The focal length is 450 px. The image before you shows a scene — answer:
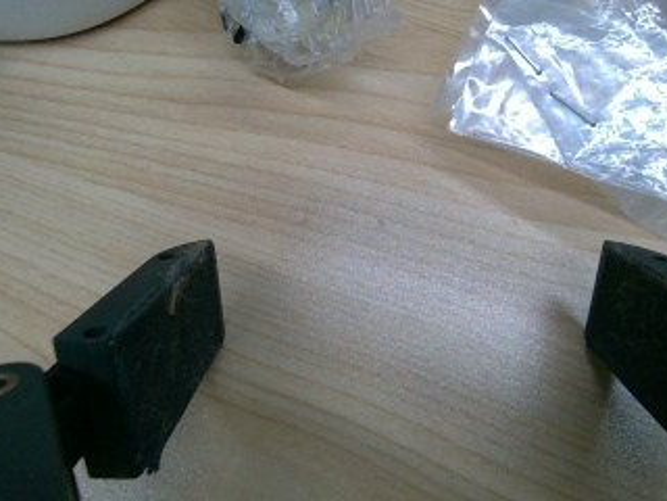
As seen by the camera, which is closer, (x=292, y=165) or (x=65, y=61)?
(x=292, y=165)

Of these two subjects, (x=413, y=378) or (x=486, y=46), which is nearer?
(x=413, y=378)

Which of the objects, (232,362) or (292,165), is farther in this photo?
(292,165)

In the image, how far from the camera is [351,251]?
0.110 meters

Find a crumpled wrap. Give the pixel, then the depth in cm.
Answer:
(303, 32), 12.6 cm

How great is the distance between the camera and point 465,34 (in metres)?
0.139

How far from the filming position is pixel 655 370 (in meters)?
0.070

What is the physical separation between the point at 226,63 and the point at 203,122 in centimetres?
2.4

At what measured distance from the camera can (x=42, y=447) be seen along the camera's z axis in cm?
5.0

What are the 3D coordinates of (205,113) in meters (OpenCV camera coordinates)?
(-0.036, -0.039, 0.133)

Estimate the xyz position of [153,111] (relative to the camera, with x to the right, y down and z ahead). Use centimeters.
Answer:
(-5.2, -4.0, 13.4)

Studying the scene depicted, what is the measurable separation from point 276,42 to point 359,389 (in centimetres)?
9.6

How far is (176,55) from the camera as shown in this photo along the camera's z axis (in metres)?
0.144

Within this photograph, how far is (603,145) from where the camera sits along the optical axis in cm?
11.6

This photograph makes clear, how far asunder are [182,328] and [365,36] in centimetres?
10.6

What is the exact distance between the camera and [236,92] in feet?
0.445

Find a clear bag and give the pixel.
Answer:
(655,115)

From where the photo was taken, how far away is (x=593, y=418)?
0.090m

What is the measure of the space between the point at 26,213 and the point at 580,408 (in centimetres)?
14.0
